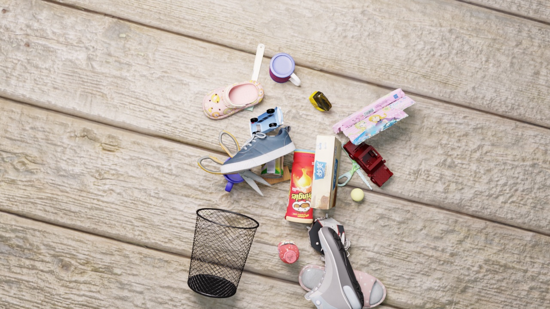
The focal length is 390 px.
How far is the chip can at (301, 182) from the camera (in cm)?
119.0
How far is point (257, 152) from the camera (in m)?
1.053
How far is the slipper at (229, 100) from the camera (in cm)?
118.7
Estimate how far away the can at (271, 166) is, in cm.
118.7
